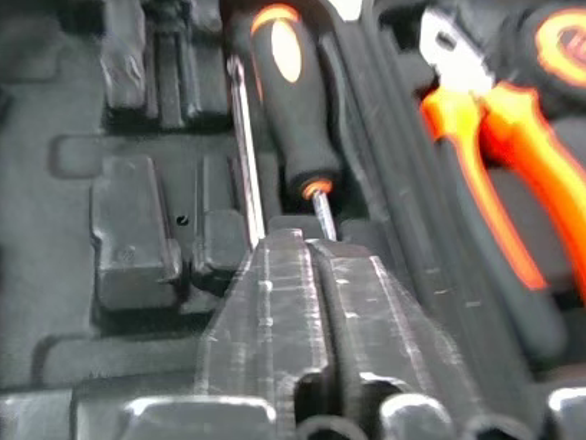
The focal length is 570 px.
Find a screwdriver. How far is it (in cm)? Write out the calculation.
Position in the image: (290, 76)
Edge pixels: (272, 129), (327, 117)
Apparent span = √((327 - 272)² + (129 - 117)²) = 56 px
Real span ≈ 1.9 cm
Depth = focal length × real span / apparent span = 570 × 1.9 / 56 = 19.3 cm
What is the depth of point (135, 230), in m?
0.15
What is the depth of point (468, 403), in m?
0.06
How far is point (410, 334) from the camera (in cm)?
6.8
